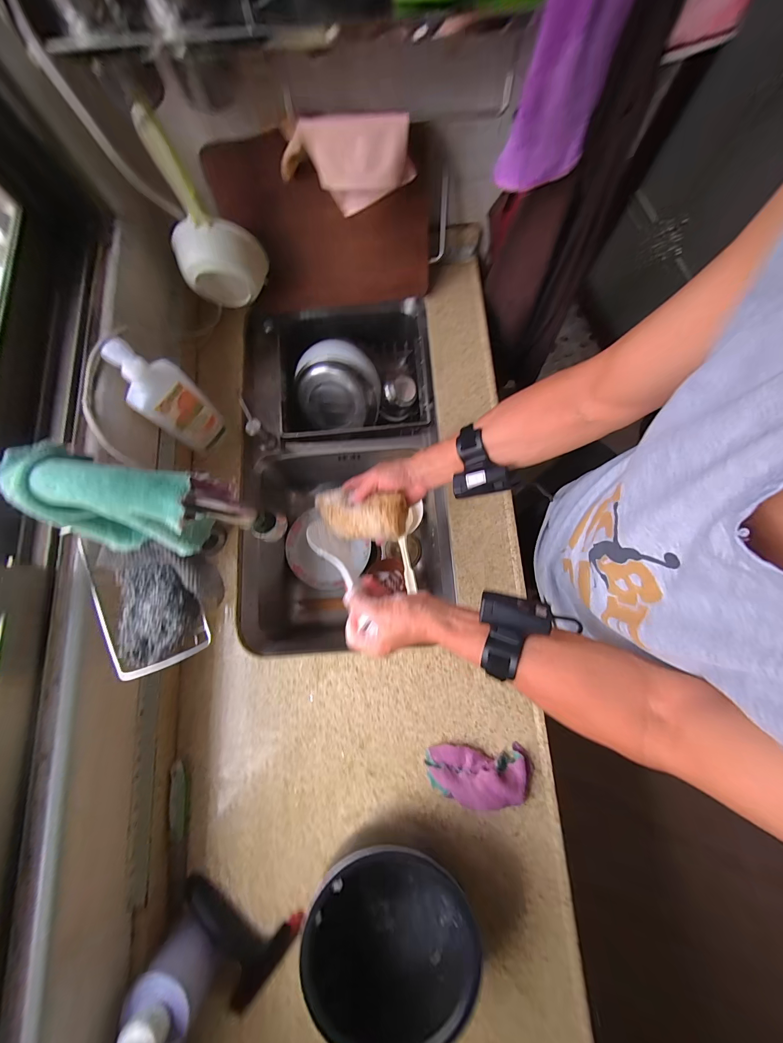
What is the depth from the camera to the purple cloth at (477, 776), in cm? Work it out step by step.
Opposite edges: (427, 775), (531, 775)
Physical size across the view: about 15.5 cm
Size in the image = 531 - 427 = 104 px
Focal length: about 350 px
Distance from the camera = focal length * physical size / size in the image = 350 * 15.5 / 104 = 52.2 cm
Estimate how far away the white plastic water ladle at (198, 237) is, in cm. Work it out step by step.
Opposite edges: (130, 109), (267, 276)
Physical size across the view: about 33.2 cm
Size in the image = sqrt((267 - 130)^2 + (276 - 109)^2) = 216 px
Distance from the camera = focal length * physical size / size in the image = 350 * 33.2 / 216 = 53.8 cm
